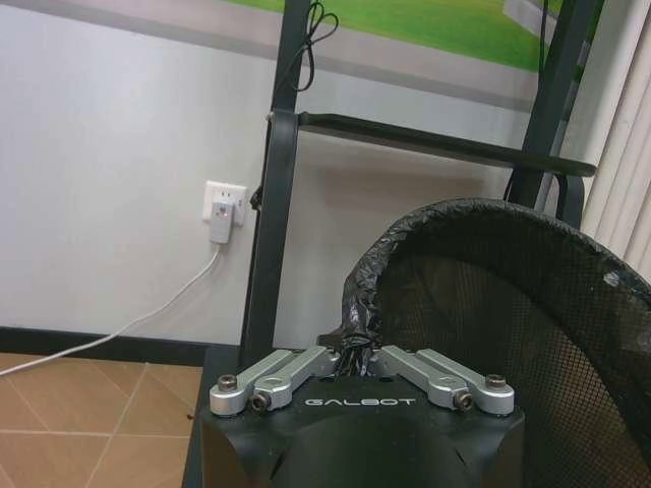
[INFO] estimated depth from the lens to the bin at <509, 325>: 29.0 cm
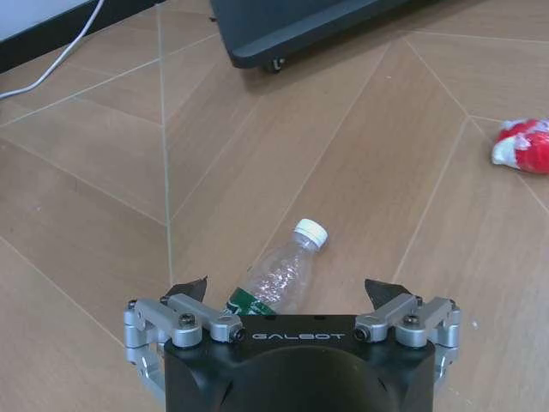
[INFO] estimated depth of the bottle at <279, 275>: 32.1 cm
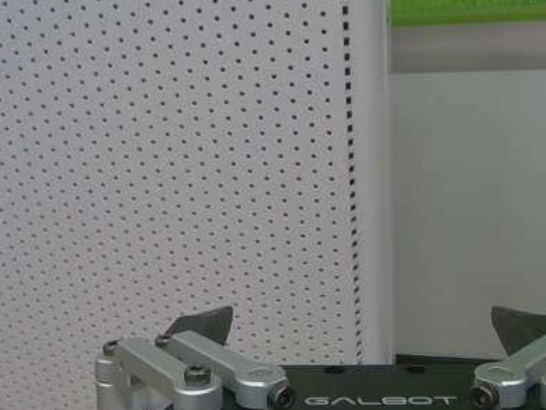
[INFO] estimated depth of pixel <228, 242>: 61.3 cm
